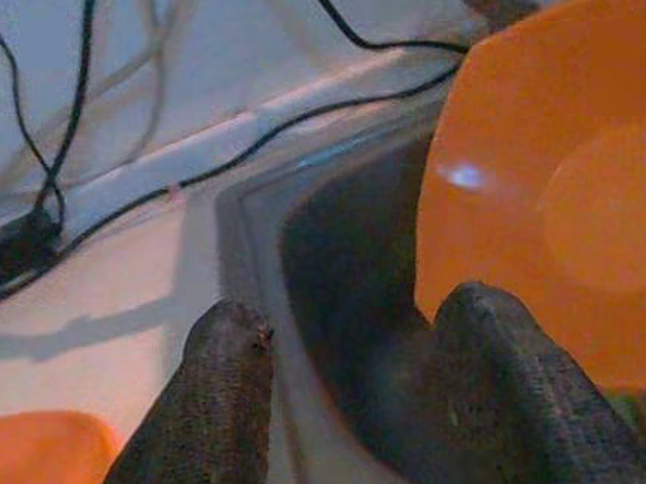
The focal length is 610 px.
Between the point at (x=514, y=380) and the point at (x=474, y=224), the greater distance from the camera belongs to the point at (x=474, y=224).
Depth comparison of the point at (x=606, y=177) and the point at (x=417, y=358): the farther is the point at (x=417, y=358).
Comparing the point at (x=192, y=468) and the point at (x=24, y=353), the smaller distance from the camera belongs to the point at (x=192, y=468).
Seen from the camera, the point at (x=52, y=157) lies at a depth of 48 centimeters.
